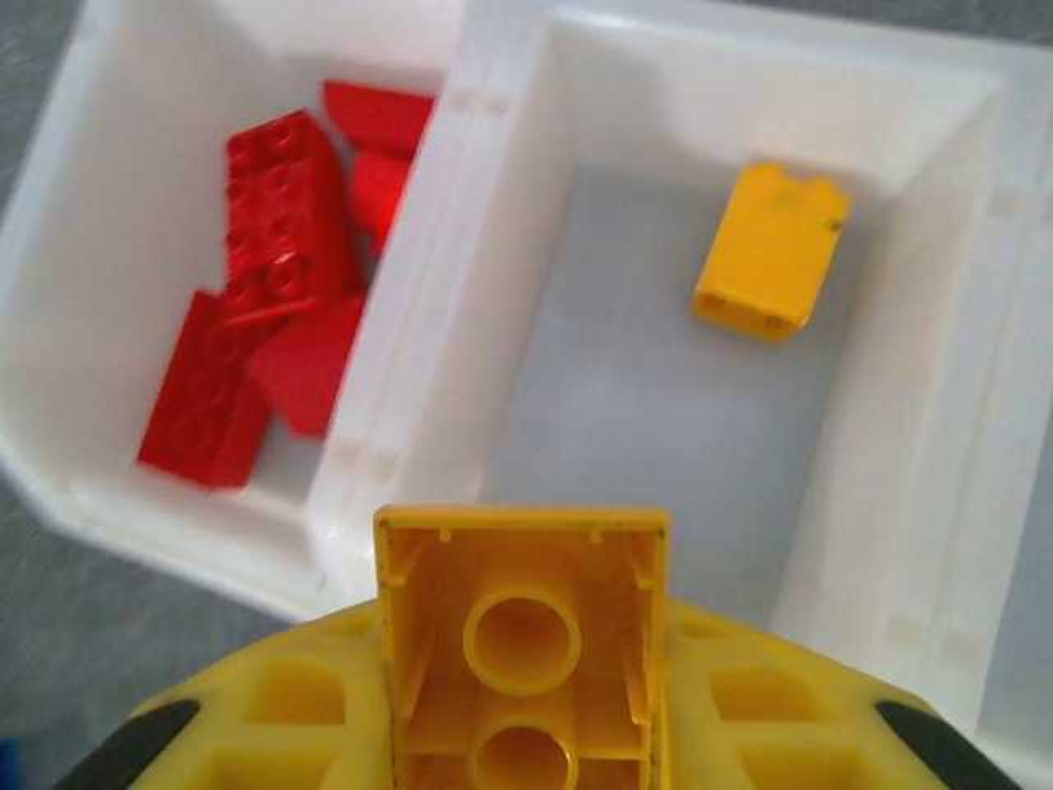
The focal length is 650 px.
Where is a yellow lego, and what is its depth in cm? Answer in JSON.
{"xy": [762, 278], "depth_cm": 17.8}
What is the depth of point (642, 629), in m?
0.071
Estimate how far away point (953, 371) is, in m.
0.127
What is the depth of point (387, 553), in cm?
6.9
